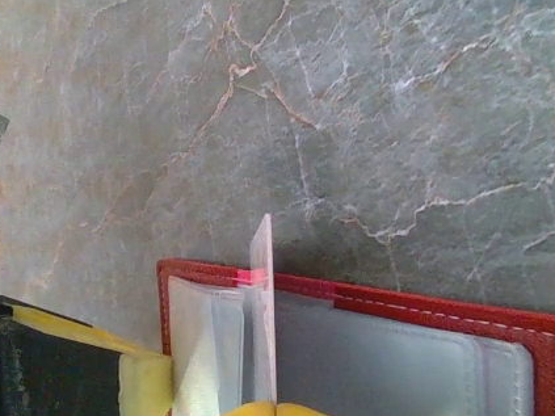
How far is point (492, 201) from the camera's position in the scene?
9.2cm

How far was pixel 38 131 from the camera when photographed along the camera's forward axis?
14.36 inches

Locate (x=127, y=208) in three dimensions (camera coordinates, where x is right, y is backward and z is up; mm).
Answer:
(-68, -232, 0)

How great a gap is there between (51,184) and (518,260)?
0.317 m

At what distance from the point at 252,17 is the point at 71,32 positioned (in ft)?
0.604

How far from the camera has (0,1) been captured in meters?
0.455

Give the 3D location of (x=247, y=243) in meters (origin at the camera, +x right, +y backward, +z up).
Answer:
(-0.009, -0.155, -0.011)

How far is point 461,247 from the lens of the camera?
0.318ft

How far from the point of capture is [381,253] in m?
0.113

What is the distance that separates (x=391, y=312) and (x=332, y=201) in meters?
0.031

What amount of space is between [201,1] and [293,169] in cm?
7.5

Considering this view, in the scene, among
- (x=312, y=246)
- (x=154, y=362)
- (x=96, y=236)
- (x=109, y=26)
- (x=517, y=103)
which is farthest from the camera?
(x=96, y=236)

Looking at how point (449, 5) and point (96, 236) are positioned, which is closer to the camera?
point (449, 5)

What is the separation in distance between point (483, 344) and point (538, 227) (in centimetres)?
2.3

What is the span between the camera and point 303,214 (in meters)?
0.134

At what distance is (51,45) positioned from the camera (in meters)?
0.327

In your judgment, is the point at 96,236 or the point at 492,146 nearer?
the point at 492,146

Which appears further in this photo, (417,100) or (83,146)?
(83,146)

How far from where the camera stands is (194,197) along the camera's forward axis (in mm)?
181

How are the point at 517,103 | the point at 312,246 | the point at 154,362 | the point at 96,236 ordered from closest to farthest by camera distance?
1. the point at 517,103
2. the point at 312,246
3. the point at 154,362
4. the point at 96,236

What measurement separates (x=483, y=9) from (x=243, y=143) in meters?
0.080

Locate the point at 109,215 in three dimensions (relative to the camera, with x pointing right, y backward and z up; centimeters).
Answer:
(-8.2, -25.2, -0.4)

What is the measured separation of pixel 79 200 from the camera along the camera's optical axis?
289mm
